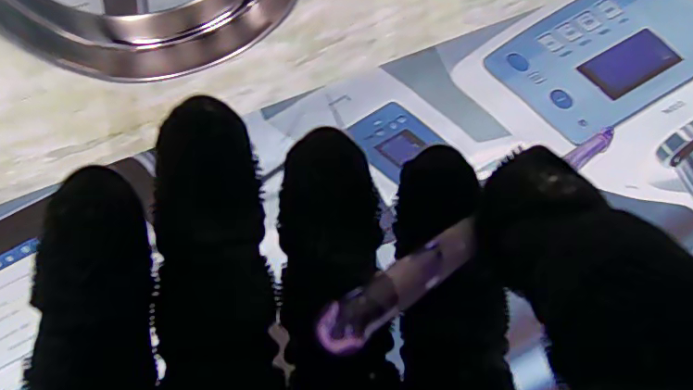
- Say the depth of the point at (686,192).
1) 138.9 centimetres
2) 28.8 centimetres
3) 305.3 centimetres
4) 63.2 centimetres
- 4) 63.2 centimetres
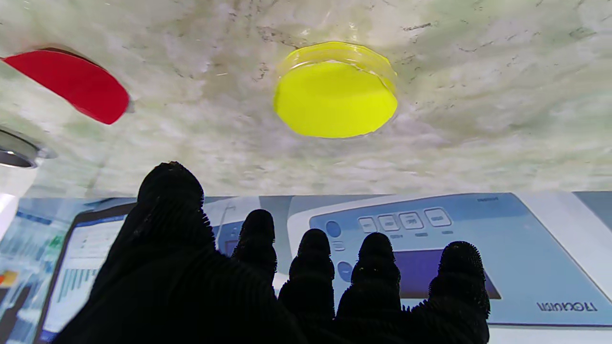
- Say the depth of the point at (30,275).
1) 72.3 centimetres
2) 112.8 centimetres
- 1) 72.3 centimetres
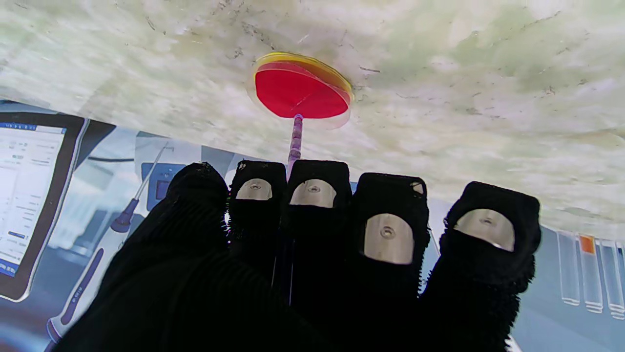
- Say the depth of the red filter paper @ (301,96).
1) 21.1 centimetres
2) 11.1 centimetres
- 1) 21.1 centimetres
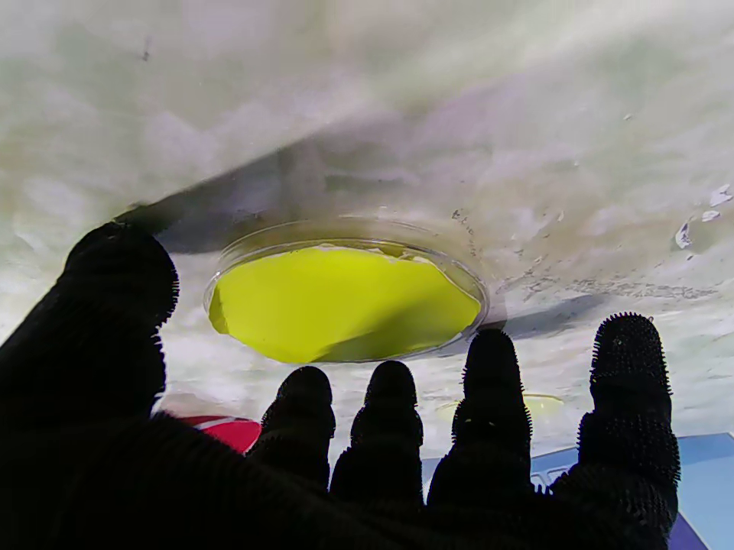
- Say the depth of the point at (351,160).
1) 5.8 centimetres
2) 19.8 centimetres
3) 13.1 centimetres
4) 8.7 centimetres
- 4) 8.7 centimetres
